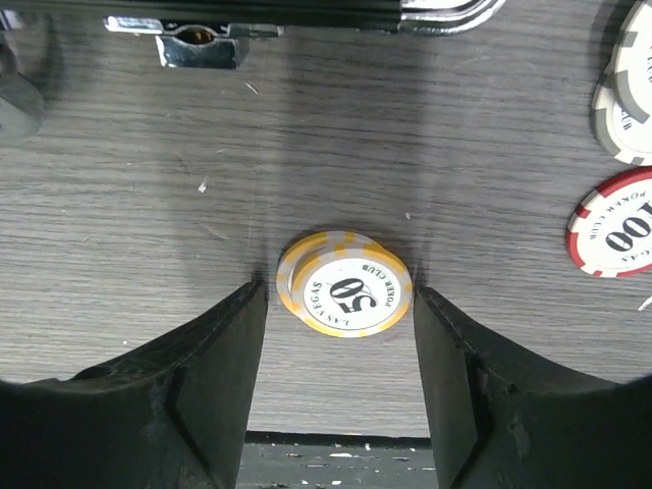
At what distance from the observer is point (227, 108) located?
4.50 inches

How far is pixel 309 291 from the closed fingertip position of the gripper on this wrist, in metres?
0.02

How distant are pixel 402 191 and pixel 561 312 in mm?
81

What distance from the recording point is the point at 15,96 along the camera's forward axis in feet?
0.31

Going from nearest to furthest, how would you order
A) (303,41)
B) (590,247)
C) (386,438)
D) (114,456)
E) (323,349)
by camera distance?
(114,456) < (303,41) < (590,247) < (323,349) < (386,438)

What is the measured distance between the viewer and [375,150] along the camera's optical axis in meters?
0.12

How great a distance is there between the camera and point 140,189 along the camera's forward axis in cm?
12.9

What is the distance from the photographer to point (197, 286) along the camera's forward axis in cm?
15.2

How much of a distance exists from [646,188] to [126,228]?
0.15m

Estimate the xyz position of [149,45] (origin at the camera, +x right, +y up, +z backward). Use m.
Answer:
(-0.042, 0.047, -0.105)

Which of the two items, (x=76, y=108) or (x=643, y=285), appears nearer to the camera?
(x=76, y=108)

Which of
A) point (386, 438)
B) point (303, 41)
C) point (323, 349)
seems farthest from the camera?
point (386, 438)

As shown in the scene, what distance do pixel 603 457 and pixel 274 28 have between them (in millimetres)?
74

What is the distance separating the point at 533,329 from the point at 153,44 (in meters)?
0.15

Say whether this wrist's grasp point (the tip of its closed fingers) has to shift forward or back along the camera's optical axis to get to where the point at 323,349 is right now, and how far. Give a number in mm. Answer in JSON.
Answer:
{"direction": "forward", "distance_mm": 21}

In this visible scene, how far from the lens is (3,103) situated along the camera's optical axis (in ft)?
0.30

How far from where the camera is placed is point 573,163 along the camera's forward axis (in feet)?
0.40

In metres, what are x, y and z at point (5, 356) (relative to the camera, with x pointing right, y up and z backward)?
(-0.124, -0.043, -0.175)

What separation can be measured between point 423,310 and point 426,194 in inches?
1.34

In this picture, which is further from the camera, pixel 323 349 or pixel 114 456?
pixel 323 349

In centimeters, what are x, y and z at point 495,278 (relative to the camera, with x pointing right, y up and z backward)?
(5.8, -1.2, -14.7)

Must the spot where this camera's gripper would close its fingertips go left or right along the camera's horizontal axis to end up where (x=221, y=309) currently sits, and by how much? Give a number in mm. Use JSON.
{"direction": "left", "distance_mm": 31}

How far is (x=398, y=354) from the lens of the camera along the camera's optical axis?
0.17 meters

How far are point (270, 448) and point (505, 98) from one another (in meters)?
0.19

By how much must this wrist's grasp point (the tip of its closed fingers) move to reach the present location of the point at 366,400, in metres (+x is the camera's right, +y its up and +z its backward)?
(0.014, -0.051, -0.041)

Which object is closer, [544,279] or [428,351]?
[428,351]

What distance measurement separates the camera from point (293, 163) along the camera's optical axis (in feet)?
0.41
